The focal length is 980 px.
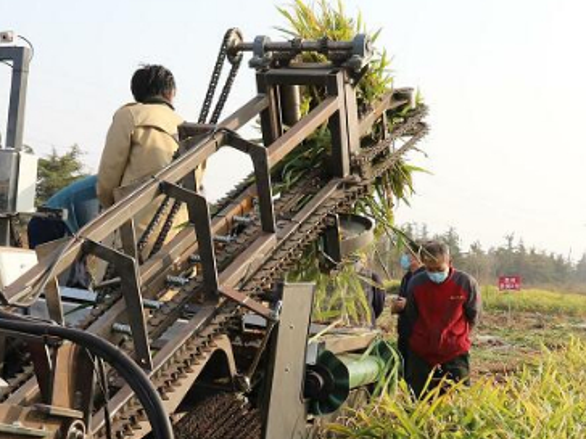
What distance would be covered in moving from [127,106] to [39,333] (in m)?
2.99

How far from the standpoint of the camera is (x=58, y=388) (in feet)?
8.19

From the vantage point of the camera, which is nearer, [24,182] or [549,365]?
[24,182]

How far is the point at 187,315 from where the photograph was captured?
387 cm

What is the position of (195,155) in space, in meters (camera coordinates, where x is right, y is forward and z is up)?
(-0.39, 3.89, 0.25)

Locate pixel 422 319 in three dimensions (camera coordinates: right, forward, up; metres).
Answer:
(1.02, 8.00, -0.80)

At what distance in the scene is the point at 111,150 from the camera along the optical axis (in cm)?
522

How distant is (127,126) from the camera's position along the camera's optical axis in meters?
5.16

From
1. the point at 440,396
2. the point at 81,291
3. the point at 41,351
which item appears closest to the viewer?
the point at 41,351

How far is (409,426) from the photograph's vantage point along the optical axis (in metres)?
4.90

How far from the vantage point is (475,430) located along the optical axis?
16.4 feet

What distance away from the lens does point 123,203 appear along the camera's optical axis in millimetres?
3548

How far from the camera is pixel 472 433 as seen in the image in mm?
4930

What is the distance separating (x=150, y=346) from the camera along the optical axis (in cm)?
359

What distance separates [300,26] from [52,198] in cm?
347

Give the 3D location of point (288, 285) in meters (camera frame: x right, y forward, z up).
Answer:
(-0.02, 4.09, -0.27)

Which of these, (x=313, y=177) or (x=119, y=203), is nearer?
(x=119, y=203)

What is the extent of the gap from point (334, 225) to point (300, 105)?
27.2 inches

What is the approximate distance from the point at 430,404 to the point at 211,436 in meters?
1.64

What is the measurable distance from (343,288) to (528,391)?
55.5 inches

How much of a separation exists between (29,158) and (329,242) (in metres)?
1.74

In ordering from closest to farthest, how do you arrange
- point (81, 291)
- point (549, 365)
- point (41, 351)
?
1. point (41, 351)
2. point (81, 291)
3. point (549, 365)

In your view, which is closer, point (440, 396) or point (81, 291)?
point (81, 291)
